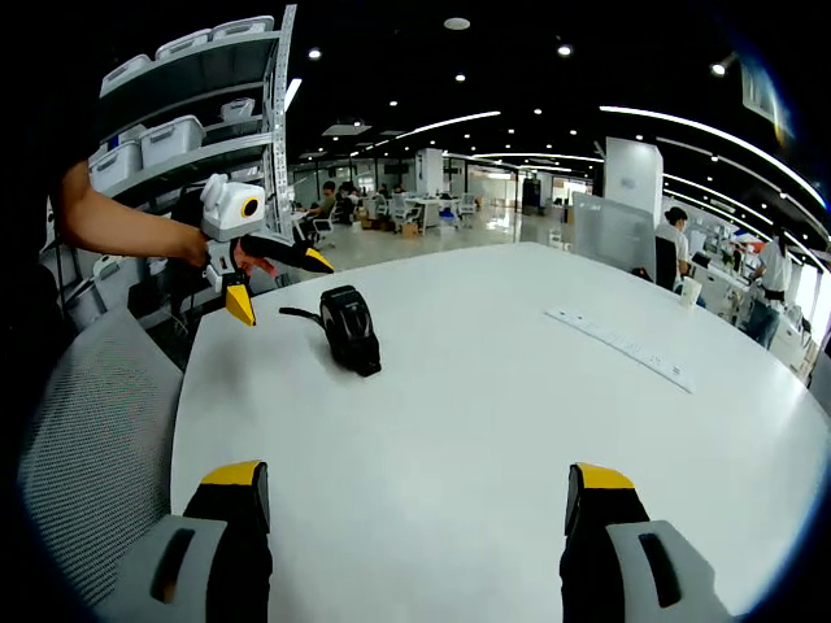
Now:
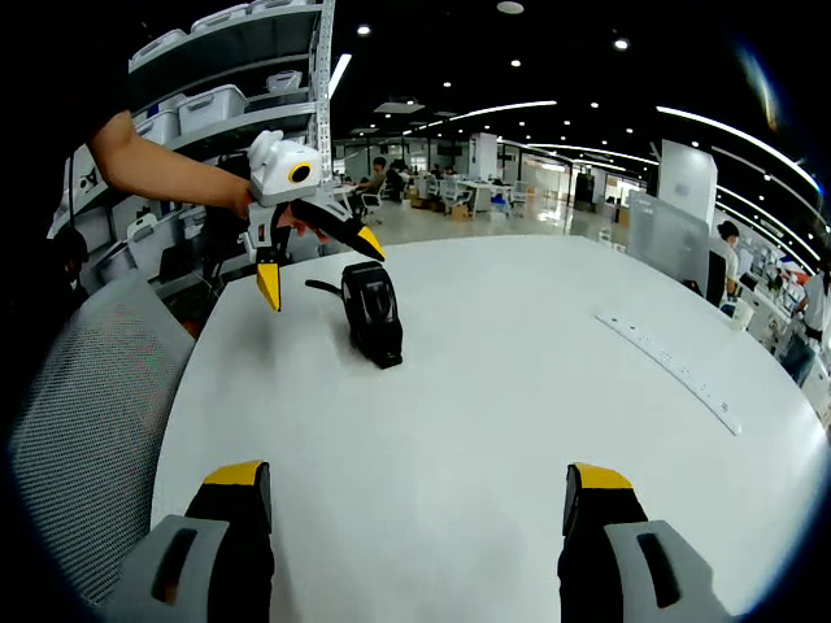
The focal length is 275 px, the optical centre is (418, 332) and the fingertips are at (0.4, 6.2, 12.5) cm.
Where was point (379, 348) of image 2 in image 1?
[361, 359]
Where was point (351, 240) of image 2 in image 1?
[308, 266]
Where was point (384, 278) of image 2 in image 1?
[359, 299]
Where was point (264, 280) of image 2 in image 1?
[236, 300]
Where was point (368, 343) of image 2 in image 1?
[350, 355]
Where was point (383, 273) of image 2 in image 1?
[357, 294]
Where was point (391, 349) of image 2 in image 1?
[371, 358]
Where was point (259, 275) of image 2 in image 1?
[229, 299]
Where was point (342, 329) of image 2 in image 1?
[322, 347]
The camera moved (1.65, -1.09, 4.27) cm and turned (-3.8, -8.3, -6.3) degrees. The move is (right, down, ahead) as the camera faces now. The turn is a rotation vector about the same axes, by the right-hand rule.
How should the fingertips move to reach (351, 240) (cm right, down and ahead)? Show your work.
In image 1: (308, 266)
Lens distortion: small
Corrected for the turn = (308, 266) rotated by (3.8, 8.3, 6.3) degrees = (359, 240)
Shift in x = 359 - 351 = 8 px, too small to triangulate
Estimated depth ≈ 28.4 cm
Right of the camera ≈ -7.4 cm
Down from the camera ≈ -10.1 cm
From the fingertips = (right, down, depth) - fingertips = (-7.4, -10.1, 28.4) - (0.4, 6.2, 12.5) = (-7.8, -16.3, 15.9) cm
Is that point where the fingertips would close? no
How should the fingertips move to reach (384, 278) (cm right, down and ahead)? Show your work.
In image 1: (359, 299)
Lens distortion: small
Corrected for the turn = (359, 299) rotated by (3.8, 8.3, 6.3) degrees = (404, 277)
Shift in x = 404 - 384 = 20 px
Pixels from centre = 404 - 418 = -14 px
Depth = (focal length · move right - pixels from centre · move ahead) / shift = (275 · 1.65 - (-14) · 4.27) / 20 = (453.75 - (-59.78)) / 20 = 513.53 / 20 = 25.7 cm
Right of the camera ≈ -3.2 cm
Down from the camera ≈ -5.2 cm
From the fingertips = (right, down, depth) - fingertips = (-3.2, -5.2, 25.7) - (0.4, 6.2, 12.5) = (-3.6, -11.4, 13.2) cm
Is that point where the fingertips would close? no
